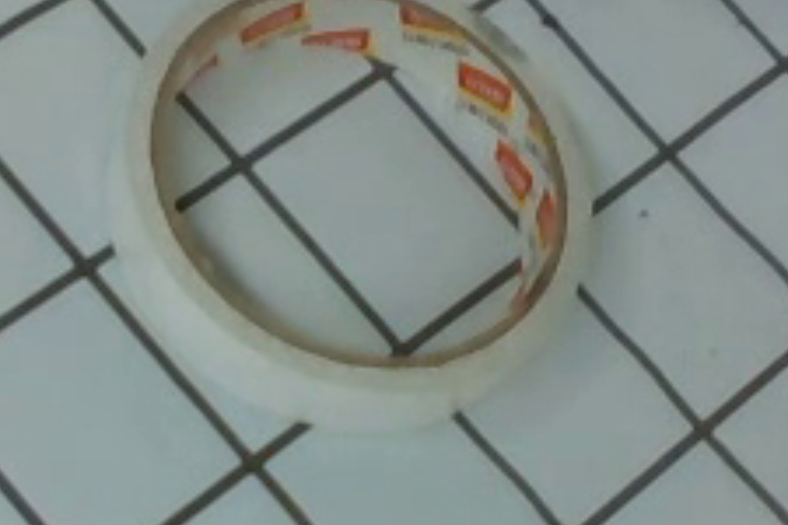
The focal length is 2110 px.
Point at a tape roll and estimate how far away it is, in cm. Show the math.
Position in the image: (292, 8)
Opposite edges: (122, 143), (584, 259)
Size in the image = sqrt((584 - 122)^2 + (259 - 143)^2) = 476 px
Physical size: about 9.1 cm
Distance = focal length * physical size / size in the image = 2110 * 9.1 / 476 = 40.3 cm
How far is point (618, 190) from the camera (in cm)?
43.5
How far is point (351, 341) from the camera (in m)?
0.404
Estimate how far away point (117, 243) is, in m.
0.397
